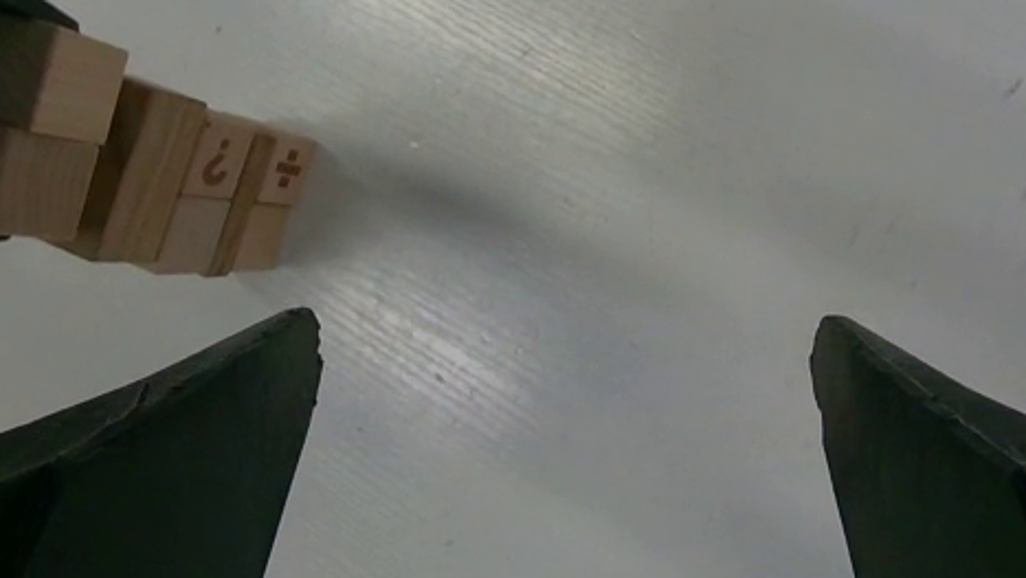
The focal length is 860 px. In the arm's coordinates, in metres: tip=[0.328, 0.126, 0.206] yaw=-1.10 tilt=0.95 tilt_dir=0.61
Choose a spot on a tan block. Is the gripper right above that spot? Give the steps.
Tan block: at (40, 78)
Where the gripper would land: (684, 300)
Gap right in the image ≈ -0.158 m
Gap up in the image ≈ 0.064 m
Image right, in the arm's axes = (cos(yaw), sin(yaw)) = (cos(-1.10), sin(-1.10)) = (0.454, -0.891)
Image up, in the arm's axes = (-sin(yaw), cos(yaw)) = (0.891, 0.454)
Move = gap right × image right + gap up × image up = -0.158 × (0.454, -0.891) + 0.064 × (0.891, 0.454) = (-0.015, 0.170) m
Target = tip + move = (0.328, 0.126) + (-0.015, 0.170) = (0.313, 0.296) m
Length of the move = √((-0.015)² + 0.170²) = 0.171 m
Lined up (within 0.02 m)? 0.171 ≥ 0.02, so no
